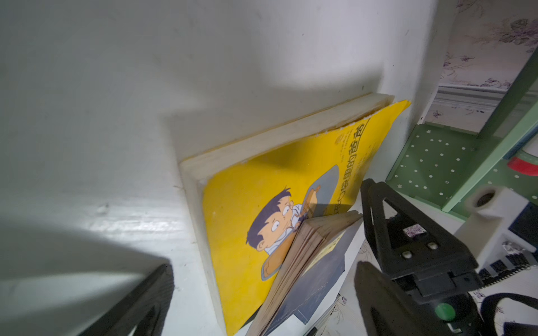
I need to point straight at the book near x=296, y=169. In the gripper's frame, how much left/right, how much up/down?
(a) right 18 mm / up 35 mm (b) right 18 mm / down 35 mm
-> a
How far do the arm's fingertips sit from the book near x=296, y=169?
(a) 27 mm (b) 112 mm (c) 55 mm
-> c
